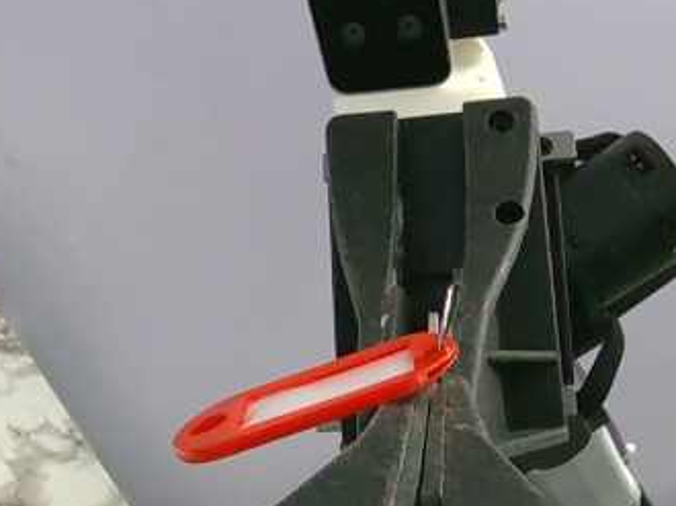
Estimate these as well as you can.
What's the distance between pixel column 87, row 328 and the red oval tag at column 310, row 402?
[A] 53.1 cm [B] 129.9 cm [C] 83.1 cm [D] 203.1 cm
C

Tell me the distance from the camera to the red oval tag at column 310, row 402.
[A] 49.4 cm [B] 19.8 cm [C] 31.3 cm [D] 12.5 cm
D

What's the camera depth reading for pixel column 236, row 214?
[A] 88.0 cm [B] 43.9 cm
A

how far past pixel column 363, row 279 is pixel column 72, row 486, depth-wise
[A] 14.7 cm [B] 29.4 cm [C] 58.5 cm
C

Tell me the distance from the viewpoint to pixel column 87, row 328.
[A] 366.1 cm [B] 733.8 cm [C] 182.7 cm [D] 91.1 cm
D

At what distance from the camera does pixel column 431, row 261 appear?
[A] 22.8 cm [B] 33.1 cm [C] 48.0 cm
A

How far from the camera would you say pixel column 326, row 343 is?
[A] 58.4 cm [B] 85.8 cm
B

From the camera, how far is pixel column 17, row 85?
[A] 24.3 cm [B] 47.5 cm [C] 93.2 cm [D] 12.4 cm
C

